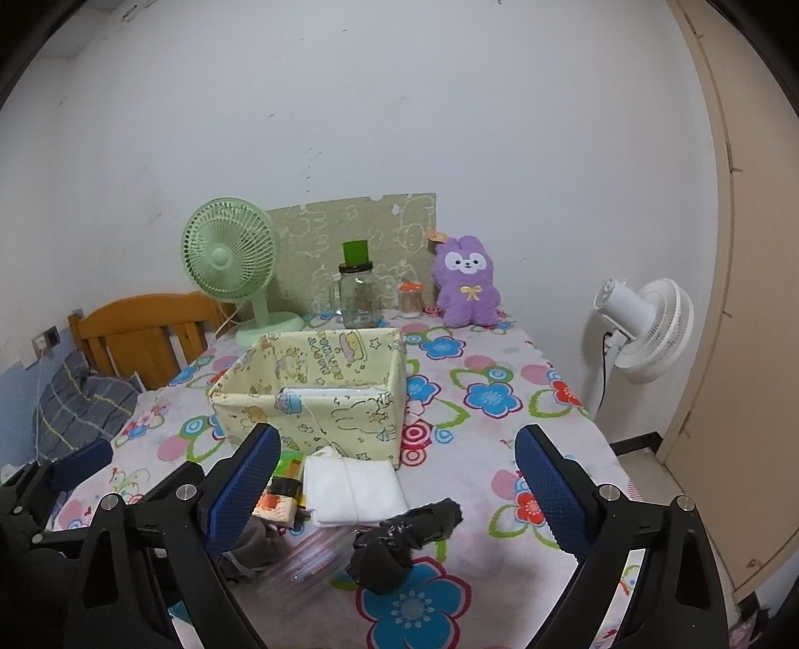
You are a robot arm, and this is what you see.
To fit around the purple plush, the fingers should spread 0.115 metres.
The camera sees the purple plush at a depth of 0.622 metres.
distance from the purple plush near [462, 266] to the white cloth near [345, 492] is roughly 0.516 metres
